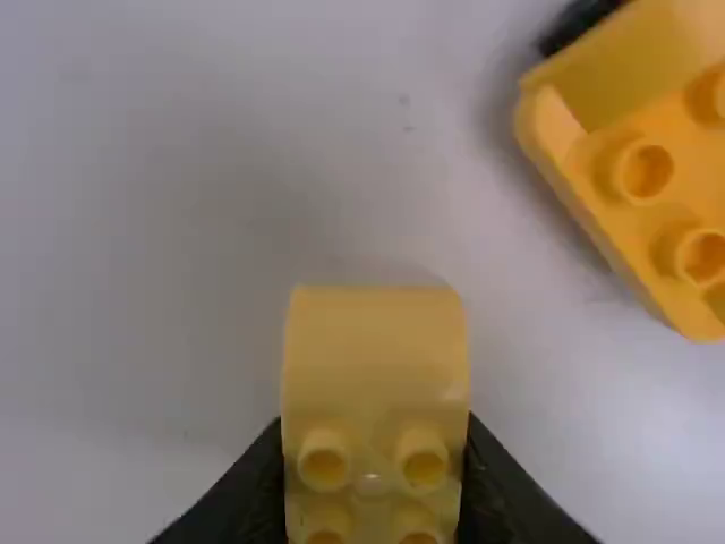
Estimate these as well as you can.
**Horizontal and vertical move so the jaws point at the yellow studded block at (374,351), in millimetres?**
left 0 mm, up 30 mm

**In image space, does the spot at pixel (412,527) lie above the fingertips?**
no

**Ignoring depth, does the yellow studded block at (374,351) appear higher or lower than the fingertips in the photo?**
higher

